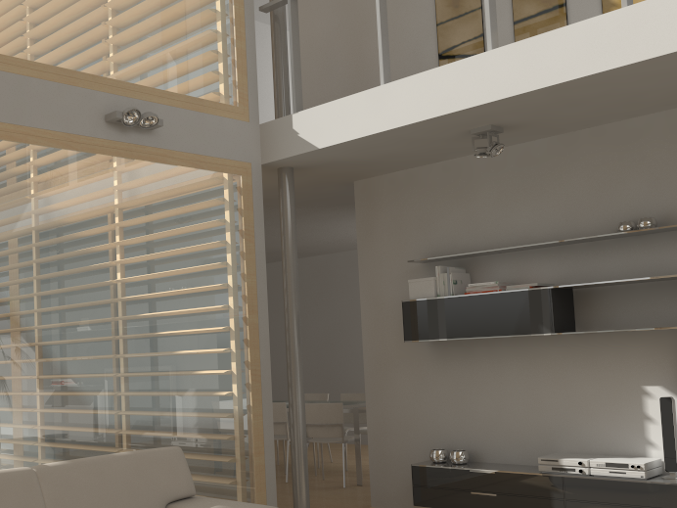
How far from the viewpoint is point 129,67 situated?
5585mm

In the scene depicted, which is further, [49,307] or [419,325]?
[419,325]

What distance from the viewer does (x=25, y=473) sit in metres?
3.87

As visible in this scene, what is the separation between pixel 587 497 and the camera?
17.9 ft

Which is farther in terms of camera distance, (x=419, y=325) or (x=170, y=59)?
(x=419, y=325)

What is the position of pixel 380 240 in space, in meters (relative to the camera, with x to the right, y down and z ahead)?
(0.33, -0.11, 7.02)

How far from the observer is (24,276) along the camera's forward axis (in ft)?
15.9

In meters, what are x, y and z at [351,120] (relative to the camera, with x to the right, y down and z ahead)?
(0.08, -0.88, 5.82)

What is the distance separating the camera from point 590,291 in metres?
5.83

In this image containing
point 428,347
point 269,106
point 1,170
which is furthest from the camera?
point 269,106

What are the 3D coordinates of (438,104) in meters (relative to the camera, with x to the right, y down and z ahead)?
(0.60, -0.90, 5.36)

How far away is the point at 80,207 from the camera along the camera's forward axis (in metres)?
5.18

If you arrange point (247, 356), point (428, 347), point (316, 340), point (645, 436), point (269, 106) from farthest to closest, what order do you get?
point (316, 340) → point (269, 106) → point (428, 347) → point (247, 356) → point (645, 436)

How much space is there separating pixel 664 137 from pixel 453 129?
4.22ft

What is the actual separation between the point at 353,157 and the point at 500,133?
1.06 metres

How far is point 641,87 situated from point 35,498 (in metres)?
3.87

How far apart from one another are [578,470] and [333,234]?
540cm

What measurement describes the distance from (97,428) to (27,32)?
93.6 inches

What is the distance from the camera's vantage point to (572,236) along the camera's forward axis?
593cm

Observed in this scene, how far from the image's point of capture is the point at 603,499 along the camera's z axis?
538cm

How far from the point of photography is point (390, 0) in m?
7.07

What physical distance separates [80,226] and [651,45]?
3304mm

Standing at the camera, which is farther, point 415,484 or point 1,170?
point 415,484
